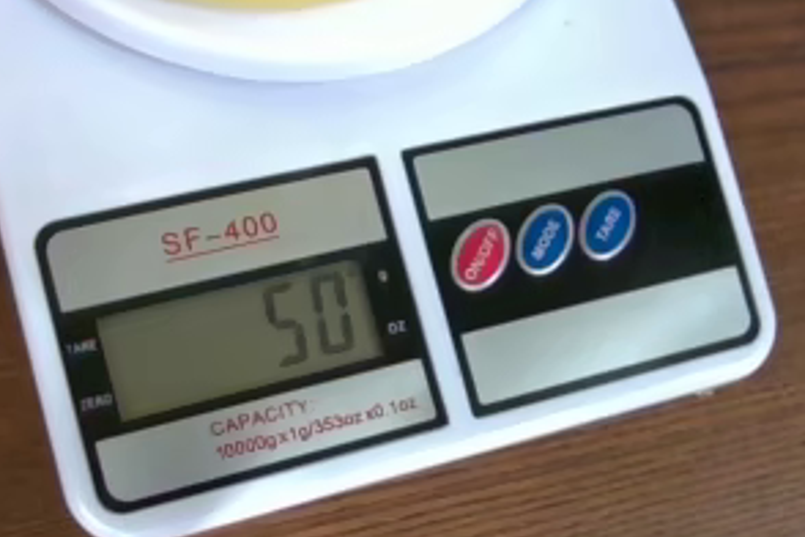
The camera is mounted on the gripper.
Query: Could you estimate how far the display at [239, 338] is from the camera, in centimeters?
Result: 17.2
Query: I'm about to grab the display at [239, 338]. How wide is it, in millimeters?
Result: 20
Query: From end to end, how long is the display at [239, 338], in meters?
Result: 0.052
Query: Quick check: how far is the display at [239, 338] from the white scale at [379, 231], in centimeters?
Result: 3.5
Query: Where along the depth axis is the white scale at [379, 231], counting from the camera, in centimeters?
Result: 17.9
